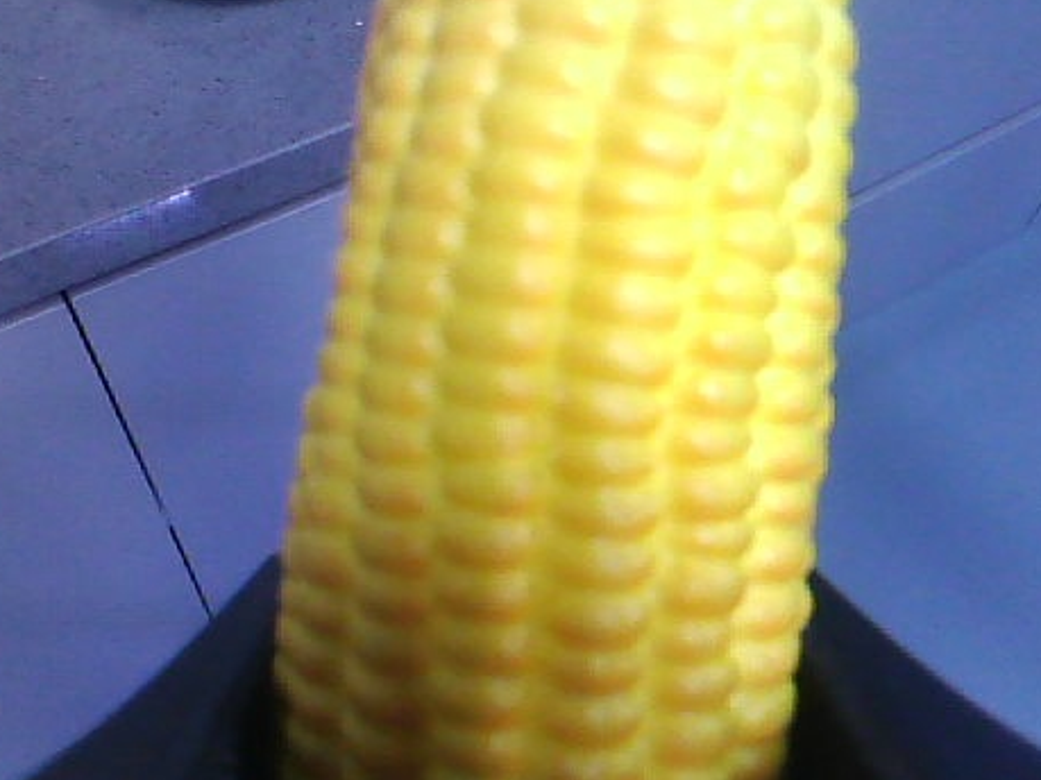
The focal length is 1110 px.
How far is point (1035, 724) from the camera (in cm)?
133.0
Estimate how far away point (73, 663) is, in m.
0.932
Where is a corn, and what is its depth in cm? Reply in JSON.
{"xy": [543, 611], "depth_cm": 8.5}
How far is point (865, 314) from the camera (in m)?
1.558
